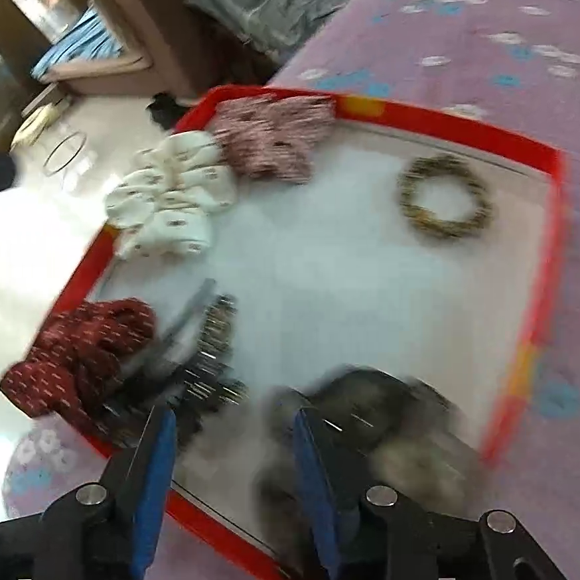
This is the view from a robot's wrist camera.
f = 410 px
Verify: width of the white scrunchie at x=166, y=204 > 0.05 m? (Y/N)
Y
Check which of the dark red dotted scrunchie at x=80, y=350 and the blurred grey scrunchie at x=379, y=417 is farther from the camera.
The dark red dotted scrunchie, I'd say.
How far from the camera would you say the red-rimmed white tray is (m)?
The depth is 0.168 m.
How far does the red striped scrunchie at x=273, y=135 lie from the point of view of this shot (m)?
It's roughly 0.236 m from the lens.
